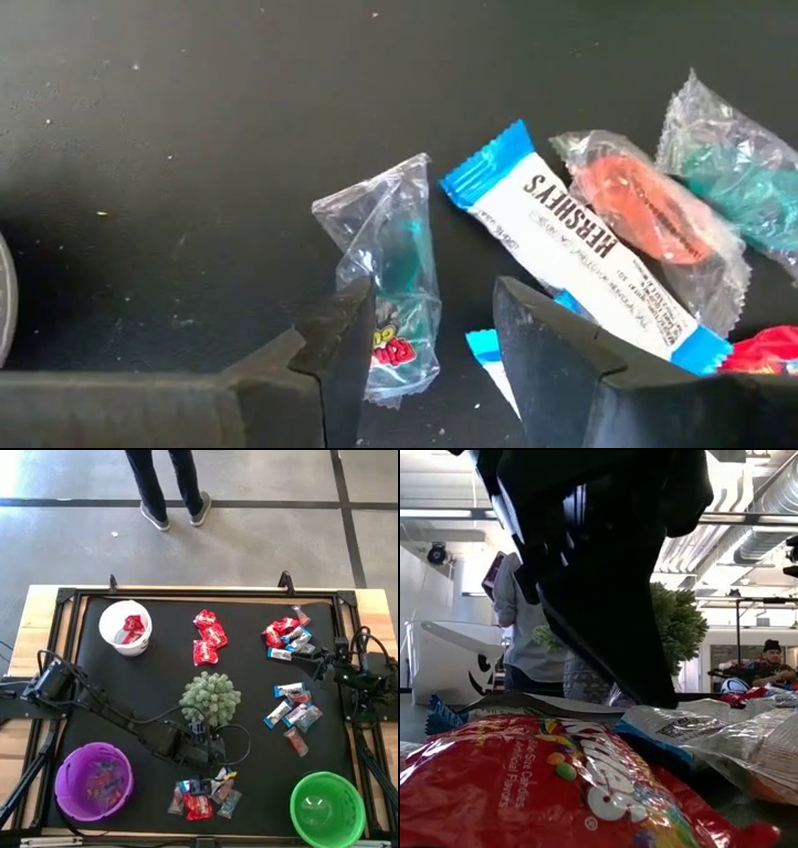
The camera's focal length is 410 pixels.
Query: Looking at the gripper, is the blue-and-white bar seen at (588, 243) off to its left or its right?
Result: right
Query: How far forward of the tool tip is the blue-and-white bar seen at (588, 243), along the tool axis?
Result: around 0.9 cm
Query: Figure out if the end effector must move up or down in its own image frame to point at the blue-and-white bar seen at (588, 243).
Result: up
